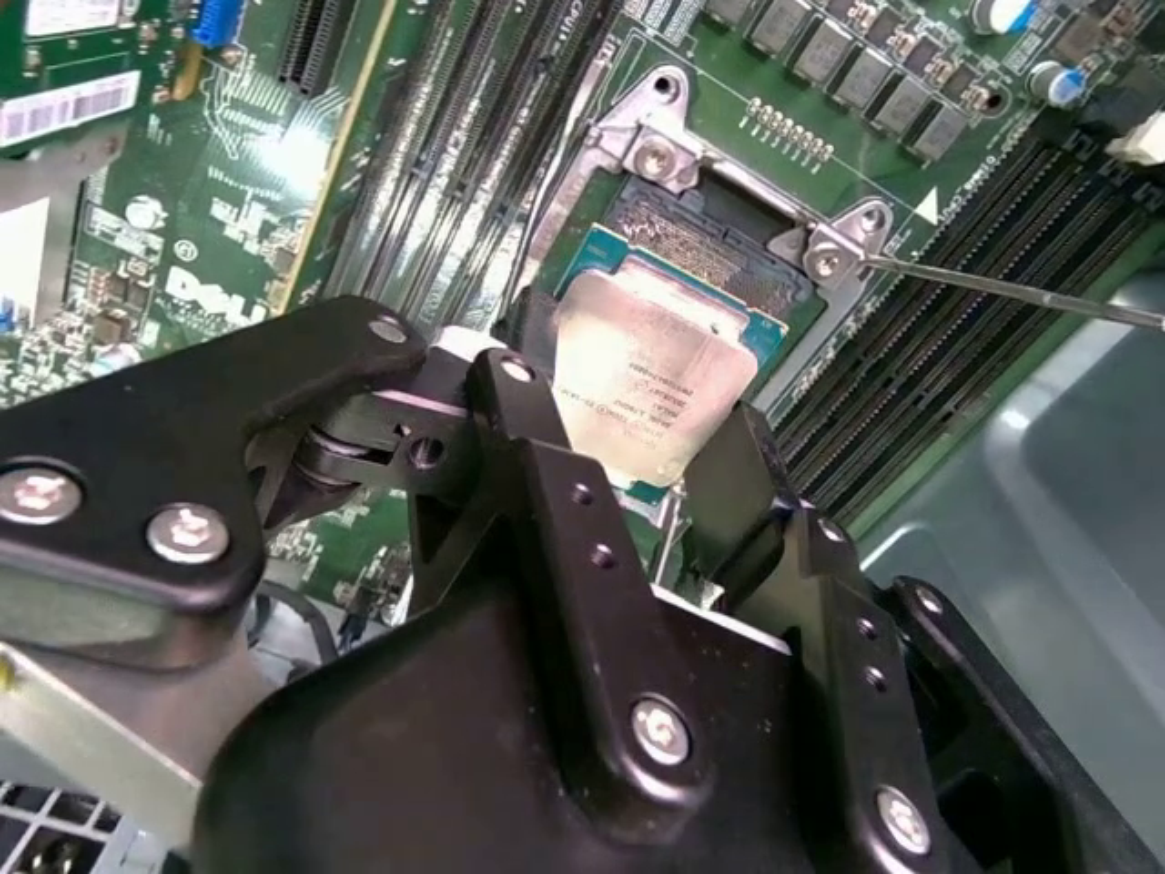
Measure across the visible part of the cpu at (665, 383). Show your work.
True size ≈ 4.2 cm
Edges: (553, 323), (726, 417)
Size in the image = √((726 - 553)² + (417 - 323)²) = 197 px
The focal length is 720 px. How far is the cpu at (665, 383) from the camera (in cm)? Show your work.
Depth = focal length · true size / size in the image = 720 · 4.2 / 197 = 15.4 cm
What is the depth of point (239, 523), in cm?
6.5
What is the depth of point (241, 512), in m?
0.066
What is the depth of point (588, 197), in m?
0.164
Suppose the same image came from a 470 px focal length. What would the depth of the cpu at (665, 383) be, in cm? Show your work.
Depth = focal length · true size / size in the image = 470 · 4.2 / 197 = 10.0 cm
